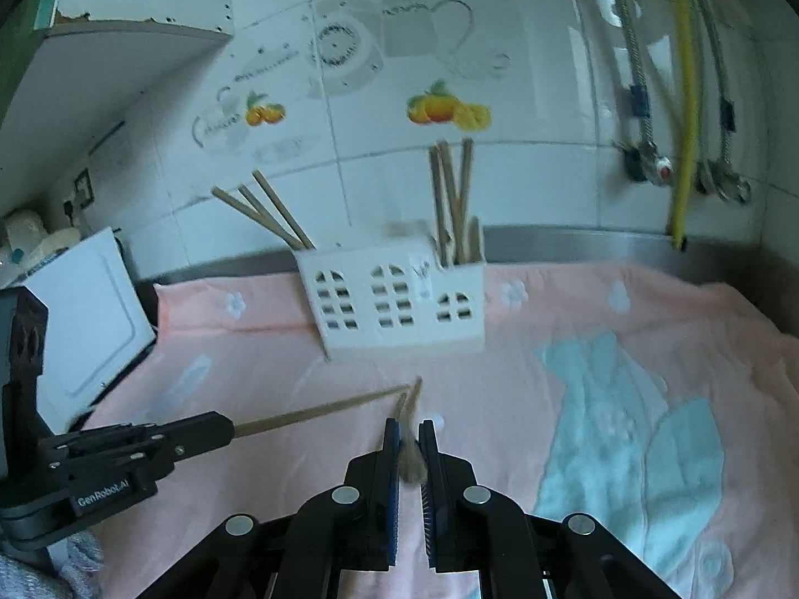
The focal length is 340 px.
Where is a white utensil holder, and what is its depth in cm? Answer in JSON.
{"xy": [385, 301], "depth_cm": 35.2}
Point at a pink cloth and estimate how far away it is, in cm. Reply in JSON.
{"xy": [237, 346], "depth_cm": 47.7}
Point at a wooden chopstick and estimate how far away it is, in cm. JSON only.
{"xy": [308, 243], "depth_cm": 32.9}
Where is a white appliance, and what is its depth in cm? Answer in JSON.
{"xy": [114, 324], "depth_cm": 44.7}
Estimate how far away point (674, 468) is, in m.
0.20
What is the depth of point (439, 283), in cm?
33.8
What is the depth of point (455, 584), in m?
0.18
